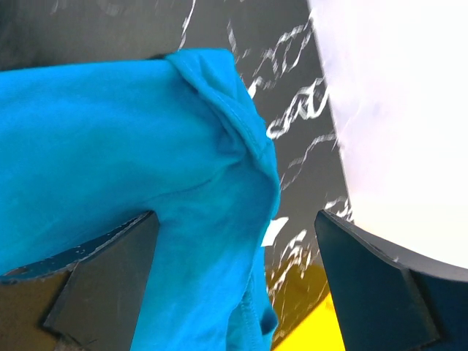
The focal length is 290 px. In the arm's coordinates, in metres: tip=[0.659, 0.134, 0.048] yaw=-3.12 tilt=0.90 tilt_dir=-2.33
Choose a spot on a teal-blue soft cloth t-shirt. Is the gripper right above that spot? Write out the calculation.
Teal-blue soft cloth t-shirt: at (106, 142)
Going straight down, the gripper lands at: (222, 211)
Error right in the image ~ -0.052 m
Error up in the image ~ 0.042 m
Image right, in the arm's axes = (cos(yaw), sin(yaw)) = (cos(-3.12), sin(-3.12)) = (-1.000, -0.022)
Image up, in the arm's axes = (-sin(yaw), cos(yaw)) = (0.022, -1.000)
Move = error right * image right + error up * image up = -0.052 * (-1.000, -0.022) + 0.042 * (0.022, -1.000) = (0.053, -0.041) m
Target = tip + move = (0.659, 0.134) + (0.053, -0.041) = (0.712, 0.093) m
Length of the move = sqrt(0.053**2 + (-0.041)**2) = 0.067 m
Lined up (within 0.02 m)? 0.067 >= 0.02, so no
